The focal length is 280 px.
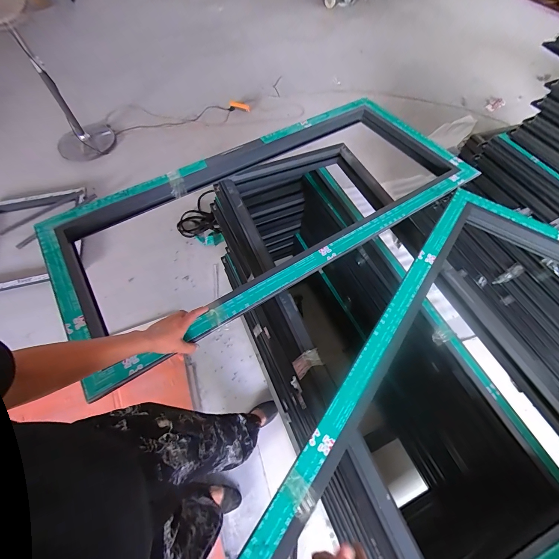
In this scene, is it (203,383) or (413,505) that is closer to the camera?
(413,505)

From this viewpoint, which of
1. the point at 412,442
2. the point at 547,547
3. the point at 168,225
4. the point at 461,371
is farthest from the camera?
the point at 168,225

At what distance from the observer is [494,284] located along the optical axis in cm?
143.3

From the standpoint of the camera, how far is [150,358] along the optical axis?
2.098 feet

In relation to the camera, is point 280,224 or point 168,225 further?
point 168,225

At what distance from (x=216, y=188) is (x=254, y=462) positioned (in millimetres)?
1184

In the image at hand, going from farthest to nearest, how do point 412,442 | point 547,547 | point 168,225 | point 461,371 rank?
1. point 168,225
2. point 412,442
3. point 461,371
4. point 547,547

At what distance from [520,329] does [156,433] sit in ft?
5.518

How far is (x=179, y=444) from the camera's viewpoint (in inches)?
22.79

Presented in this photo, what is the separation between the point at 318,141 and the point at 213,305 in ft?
2.770

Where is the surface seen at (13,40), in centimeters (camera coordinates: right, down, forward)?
(-157.4, -141.2, 167.1)

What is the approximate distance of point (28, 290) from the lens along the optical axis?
65.27 inches

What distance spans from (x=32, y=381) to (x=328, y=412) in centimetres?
50.3

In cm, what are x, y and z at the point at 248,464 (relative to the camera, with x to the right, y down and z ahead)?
(-13.9, 82.6, 126.3)

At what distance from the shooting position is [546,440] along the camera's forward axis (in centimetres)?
131.7

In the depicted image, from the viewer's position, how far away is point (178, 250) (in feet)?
6.001

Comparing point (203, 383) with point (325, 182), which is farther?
point (203, 383)

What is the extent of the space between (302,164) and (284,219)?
0.340m

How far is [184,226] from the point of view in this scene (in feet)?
6.235

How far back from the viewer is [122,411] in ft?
1.794

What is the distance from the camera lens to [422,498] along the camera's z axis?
1.125 metres

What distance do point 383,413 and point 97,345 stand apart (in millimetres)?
1269

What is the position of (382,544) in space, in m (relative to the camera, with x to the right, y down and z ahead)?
(0.204, 0.524, 0.560)
